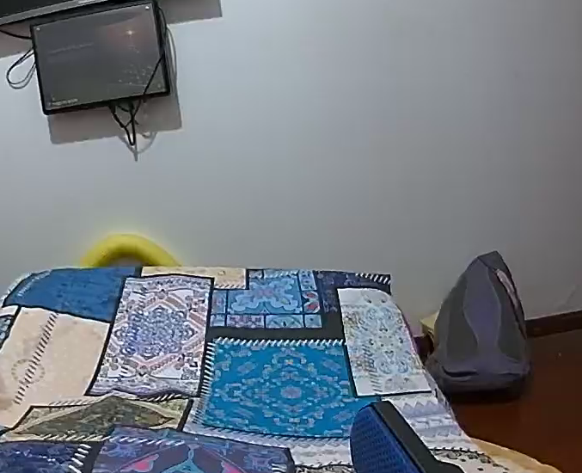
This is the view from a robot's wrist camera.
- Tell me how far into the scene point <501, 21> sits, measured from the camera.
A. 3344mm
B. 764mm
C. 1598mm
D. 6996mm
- C
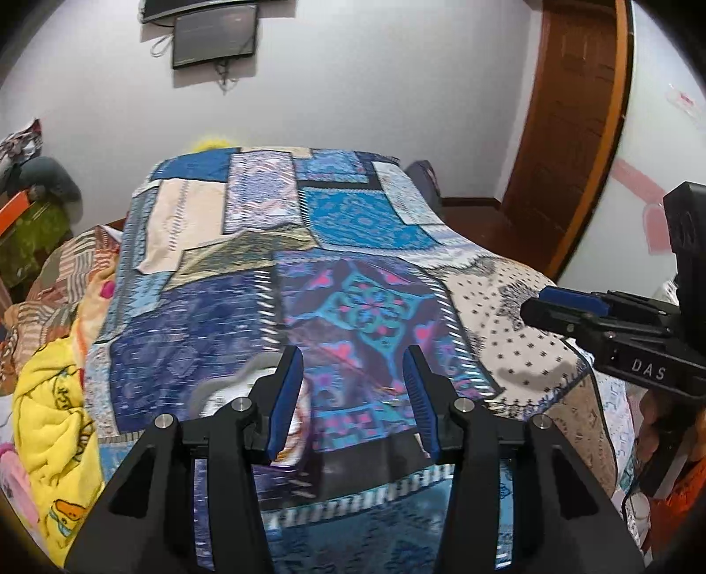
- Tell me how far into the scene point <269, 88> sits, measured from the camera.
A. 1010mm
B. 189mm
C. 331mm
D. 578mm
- A
